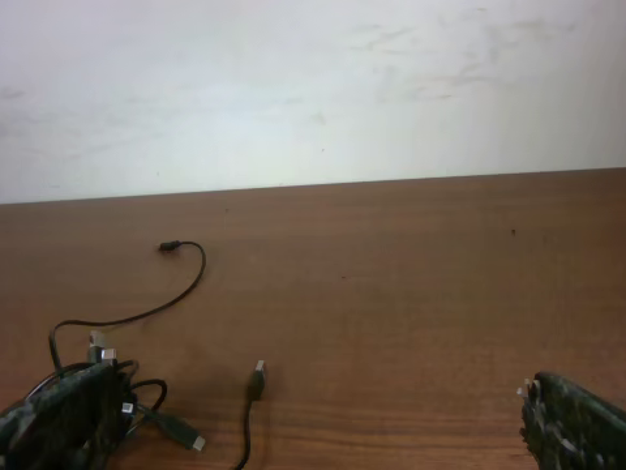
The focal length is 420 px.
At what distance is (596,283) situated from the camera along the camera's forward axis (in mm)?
370

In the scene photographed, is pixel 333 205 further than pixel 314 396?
Yes

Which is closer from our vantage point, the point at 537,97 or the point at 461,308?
the point at 461,308

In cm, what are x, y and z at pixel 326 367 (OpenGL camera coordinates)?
(1.1, -10.3, -32.9)

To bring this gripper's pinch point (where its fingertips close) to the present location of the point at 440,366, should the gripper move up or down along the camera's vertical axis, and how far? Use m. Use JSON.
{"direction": "down", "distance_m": 0.064}

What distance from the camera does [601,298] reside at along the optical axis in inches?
13.88

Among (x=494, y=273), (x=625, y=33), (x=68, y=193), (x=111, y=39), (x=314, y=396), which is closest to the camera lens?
(x=314, y=396)

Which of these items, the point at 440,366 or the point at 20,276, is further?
the point at 20,276

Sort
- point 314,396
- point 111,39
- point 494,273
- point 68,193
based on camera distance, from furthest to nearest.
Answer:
point 68,193 > point 111,39 > point 494,273 > point 314,396

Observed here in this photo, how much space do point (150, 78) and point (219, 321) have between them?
0.390 meters

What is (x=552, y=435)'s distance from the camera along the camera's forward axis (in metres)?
0.083

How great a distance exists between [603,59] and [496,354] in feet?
1.372

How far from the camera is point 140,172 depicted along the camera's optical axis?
26.70 inches

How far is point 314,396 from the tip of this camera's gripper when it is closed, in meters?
0.228

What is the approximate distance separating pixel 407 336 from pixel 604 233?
0.263 meters

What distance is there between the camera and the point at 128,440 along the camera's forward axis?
29.7cm

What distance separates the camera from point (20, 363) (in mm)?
382

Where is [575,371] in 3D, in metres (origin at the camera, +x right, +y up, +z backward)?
(0.188, -0.097, -0.294)

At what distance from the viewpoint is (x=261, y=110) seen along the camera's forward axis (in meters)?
0.599

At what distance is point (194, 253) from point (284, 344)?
20.3 centimetres

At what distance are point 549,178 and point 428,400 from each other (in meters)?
0.412

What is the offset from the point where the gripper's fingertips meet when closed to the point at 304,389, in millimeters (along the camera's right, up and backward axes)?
(-9, -80, -219)

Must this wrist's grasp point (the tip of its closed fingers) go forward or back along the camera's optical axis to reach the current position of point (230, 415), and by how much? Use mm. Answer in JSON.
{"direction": "forward", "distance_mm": 208}

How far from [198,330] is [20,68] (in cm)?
51.3

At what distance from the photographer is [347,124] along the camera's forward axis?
0.592 meters

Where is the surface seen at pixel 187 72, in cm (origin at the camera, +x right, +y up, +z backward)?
(-17.3, 22.4, -58.8)

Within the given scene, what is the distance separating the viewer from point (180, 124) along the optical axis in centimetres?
62.7
